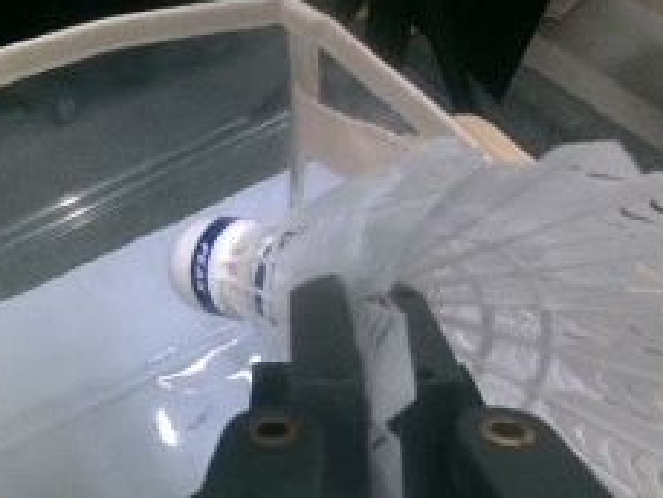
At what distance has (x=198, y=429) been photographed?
12.91 inches

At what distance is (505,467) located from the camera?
0.07 meters

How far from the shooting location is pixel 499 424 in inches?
2.88

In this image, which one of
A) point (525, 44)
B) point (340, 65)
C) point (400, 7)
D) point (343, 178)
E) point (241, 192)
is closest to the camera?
point (340, 65)

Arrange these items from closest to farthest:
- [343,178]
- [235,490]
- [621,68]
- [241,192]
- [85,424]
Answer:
[235,490] → [343,178] → [85,424] → [241,192] → [621,68]

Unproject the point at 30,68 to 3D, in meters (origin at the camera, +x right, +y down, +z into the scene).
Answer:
(-0.090, -0.054, 0.186)

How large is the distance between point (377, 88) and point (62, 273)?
276 mm

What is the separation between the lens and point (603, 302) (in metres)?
0.15

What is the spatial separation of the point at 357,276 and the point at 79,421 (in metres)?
0.25

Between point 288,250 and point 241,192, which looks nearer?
point 288,250

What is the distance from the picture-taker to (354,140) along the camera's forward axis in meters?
0.22

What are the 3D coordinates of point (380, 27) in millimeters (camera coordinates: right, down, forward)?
(112, -518, 1518)

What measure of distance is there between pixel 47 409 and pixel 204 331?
96 millimetres

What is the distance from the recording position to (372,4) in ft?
4.87

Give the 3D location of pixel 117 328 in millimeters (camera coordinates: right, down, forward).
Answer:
(-127, 47, 363)

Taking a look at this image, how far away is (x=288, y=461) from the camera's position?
6.5 centimetres

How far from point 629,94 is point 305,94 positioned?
1.64m

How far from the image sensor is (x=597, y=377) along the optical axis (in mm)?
152

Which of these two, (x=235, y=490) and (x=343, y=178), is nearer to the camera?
(x=235, y=490)

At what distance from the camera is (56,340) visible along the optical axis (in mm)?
356

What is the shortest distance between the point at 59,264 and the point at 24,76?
23.1 centimetres

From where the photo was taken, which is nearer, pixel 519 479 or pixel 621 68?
pixel 519 479

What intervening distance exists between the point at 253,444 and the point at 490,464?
2.5cm
